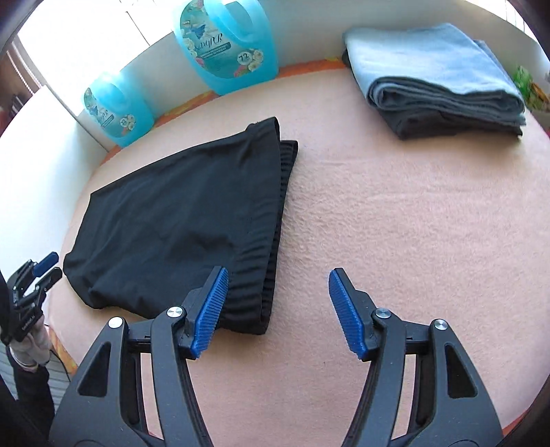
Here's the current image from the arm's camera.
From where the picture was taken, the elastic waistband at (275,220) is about 15.3 centimeters away.
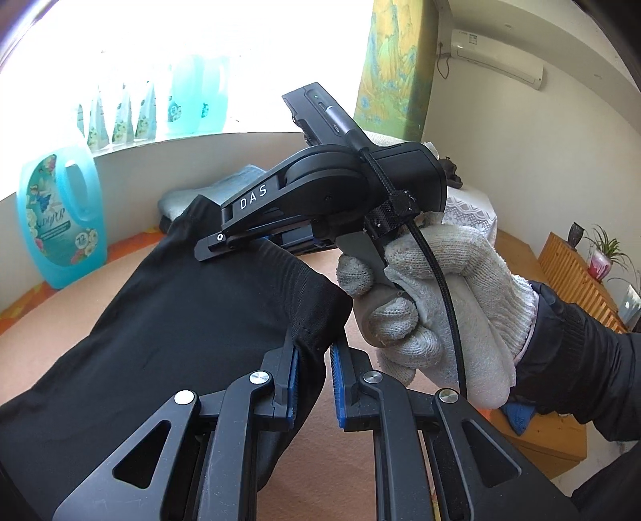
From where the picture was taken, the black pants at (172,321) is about 15.3 centimeters away.
